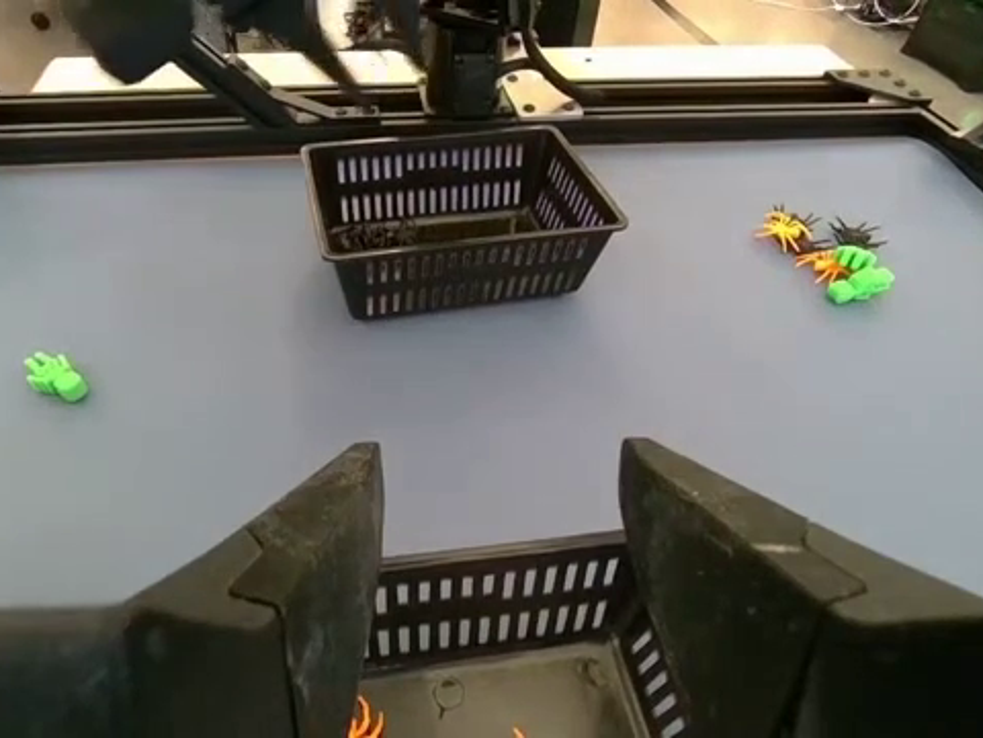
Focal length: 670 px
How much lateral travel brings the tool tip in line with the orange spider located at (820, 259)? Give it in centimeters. Right 22.1 centimeters.
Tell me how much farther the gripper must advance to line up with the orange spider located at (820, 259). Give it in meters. Approximately 0.302 meters.
